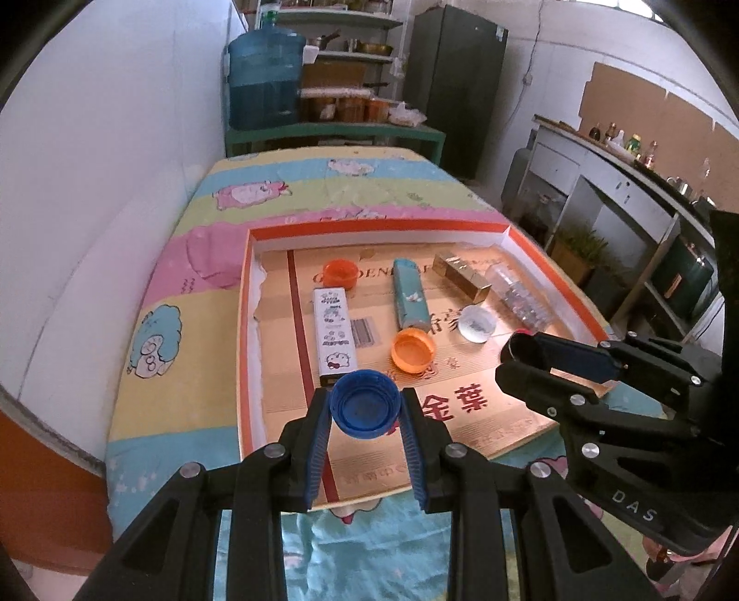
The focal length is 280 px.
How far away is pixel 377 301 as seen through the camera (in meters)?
0.23

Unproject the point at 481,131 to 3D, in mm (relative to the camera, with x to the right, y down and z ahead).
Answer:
(899, -1496, 1720)

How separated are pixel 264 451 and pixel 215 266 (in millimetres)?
225

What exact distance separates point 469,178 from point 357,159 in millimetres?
1964

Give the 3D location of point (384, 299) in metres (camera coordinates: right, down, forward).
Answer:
(0.015, -0.018, 0.230)

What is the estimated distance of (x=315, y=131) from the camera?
0.79m

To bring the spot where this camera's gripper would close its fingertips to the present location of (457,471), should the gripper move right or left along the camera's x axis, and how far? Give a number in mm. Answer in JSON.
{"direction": "right", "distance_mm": 26}

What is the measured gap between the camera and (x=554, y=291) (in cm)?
25.3

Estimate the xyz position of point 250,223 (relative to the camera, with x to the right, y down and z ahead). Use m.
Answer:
(-0.137, -0.117, 0.304)

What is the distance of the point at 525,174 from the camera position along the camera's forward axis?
118.9cm

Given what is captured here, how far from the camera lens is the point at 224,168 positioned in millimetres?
466

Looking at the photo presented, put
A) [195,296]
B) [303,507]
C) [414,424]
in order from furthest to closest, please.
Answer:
[195,296] > [414,424] > [303,507]

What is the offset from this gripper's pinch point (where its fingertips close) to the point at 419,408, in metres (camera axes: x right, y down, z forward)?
(0.020, -0.002, -0.028)

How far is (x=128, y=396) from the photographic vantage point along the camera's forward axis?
0.474 ft

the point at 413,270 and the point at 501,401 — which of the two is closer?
the point at 501,401

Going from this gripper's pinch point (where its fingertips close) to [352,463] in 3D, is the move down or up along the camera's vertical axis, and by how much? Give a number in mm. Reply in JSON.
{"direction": "down", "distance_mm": 43}

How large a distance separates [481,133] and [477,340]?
7.539 feet

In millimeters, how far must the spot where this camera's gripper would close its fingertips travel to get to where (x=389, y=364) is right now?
61

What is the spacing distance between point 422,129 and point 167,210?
3.207ft

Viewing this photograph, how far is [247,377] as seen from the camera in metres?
0.15

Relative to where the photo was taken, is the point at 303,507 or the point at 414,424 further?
the point at 414,424

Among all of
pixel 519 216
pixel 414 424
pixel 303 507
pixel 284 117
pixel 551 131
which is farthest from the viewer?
pixel 519 216

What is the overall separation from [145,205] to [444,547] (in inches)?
15.97

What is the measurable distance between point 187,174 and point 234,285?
0.32 metres

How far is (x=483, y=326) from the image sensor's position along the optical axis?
0.21m

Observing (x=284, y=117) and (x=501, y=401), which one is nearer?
(x=501, y=401)

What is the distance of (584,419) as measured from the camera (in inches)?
3.16
